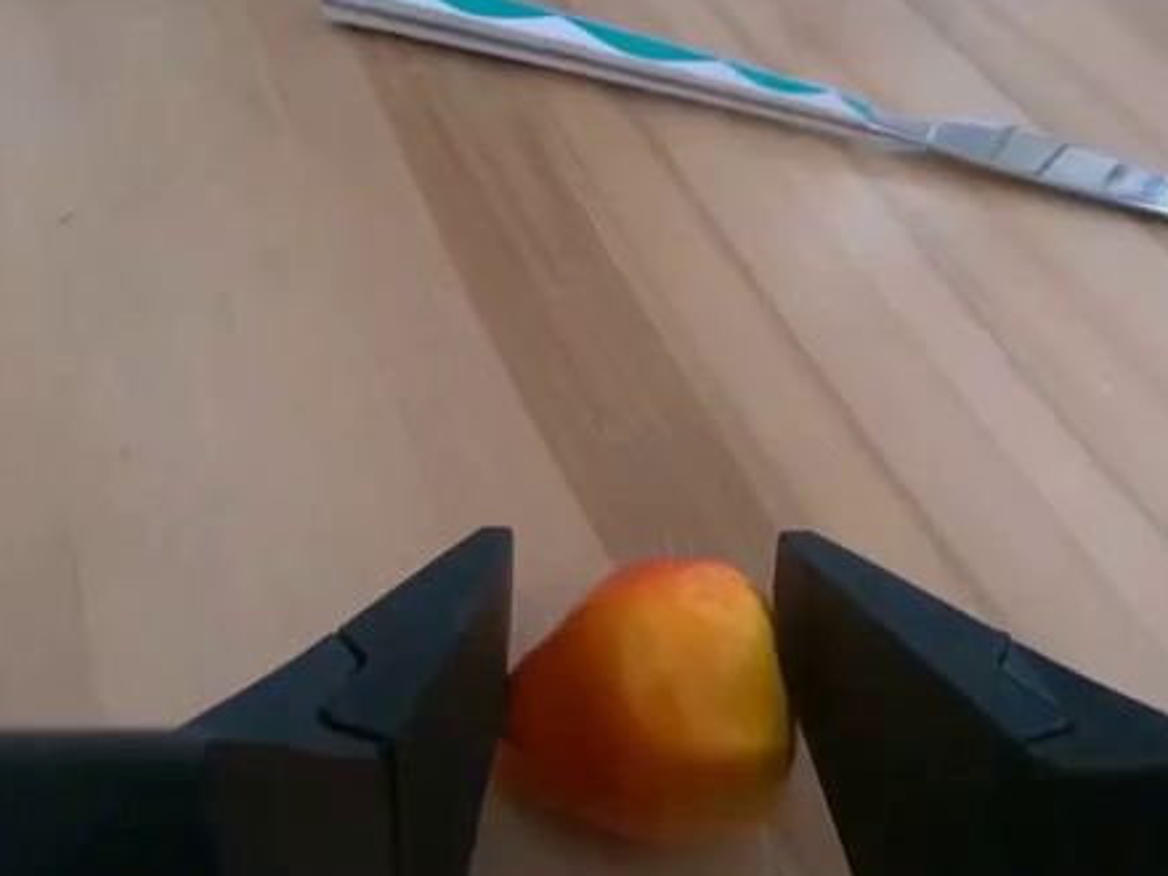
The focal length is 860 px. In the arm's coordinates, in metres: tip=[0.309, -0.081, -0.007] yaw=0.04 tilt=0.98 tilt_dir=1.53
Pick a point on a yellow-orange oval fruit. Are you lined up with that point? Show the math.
Yellow-orange oval fruit: at (649, 728)
Going straight down, the gripper lands at: (643, 600)
Offset right in the picture ≈ -0.005 m
Offset up in the picture ≈ -0.024 m
Picture right, in the arm's axes = (cos(yaw), sin(yaw)) = (cos(0.04), sin(0.04)) = (0.999, 0.040)
Picture up, in the arm's axes = (-sin(yaw), cos(yaw)) = (-0.040, 0.999)
Move = offset right · picture right + offset up · picture up = -0.005 · (0.999, 0.040) + (-0.024) · (-0.040, 0.999) = (-0.004, -0.024) m
Goal = tip + move = (0.309, -0.081) + (-0.004, -0.024) = (0.305, -0.105) m
Length of the move = √((-0.004)² + (-0.024)²) = 0.024 m
Lined up (within 0.02 m)? 0.024 ≥ 0.02, so no
